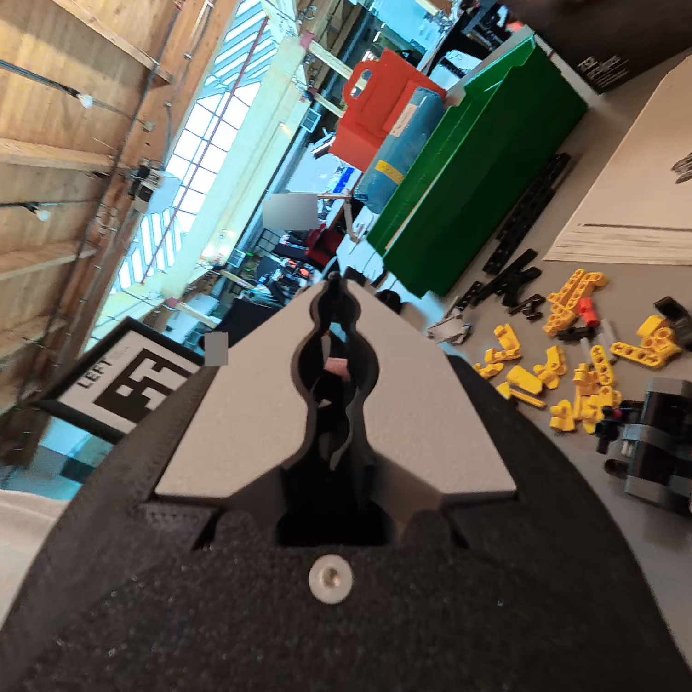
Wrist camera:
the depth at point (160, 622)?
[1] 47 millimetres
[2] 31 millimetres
1
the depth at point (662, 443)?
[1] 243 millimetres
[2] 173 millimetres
2
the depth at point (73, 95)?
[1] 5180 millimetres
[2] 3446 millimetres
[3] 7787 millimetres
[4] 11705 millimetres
2
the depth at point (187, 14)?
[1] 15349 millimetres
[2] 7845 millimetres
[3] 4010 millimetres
3
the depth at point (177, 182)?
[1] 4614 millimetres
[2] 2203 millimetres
1
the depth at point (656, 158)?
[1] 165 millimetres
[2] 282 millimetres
2
